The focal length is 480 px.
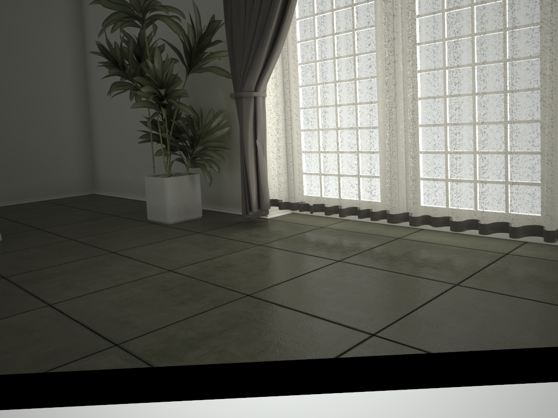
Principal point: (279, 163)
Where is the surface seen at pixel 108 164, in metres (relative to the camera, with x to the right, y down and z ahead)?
(-1.95, 0.01, 5.50)

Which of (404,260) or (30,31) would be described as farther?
(30,31)

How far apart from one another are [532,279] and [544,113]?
0.79 meters

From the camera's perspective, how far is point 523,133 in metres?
2.31

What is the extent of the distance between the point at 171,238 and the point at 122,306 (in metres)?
1.22

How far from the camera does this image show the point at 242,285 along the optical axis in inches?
84.0

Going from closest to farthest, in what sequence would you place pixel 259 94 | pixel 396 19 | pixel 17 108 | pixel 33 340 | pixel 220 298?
pixel 33 340
pixel 220 298
pixel 396 19
pixel 259 94
pixel 17 108

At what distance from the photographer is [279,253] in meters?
2.63

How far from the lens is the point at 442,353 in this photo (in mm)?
1632

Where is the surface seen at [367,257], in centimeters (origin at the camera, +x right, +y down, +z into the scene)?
(45, 49, 248)

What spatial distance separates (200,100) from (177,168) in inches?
29.3

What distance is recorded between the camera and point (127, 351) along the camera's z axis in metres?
1.54

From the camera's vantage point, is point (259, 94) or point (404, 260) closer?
point (404, 260)

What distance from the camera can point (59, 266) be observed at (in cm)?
258

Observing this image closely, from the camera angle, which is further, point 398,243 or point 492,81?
point 398,243

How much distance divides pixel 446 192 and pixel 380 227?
0.64 m

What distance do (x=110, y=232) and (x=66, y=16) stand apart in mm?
3289

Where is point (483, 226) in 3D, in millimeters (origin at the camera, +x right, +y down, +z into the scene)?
(1034, 320, 2437)

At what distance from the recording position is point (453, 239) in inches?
109

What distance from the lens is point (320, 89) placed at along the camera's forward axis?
10.5 ft

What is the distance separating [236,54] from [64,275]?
1841 millimetres

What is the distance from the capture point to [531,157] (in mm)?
2331

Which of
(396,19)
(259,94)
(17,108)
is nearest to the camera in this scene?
(396,19)
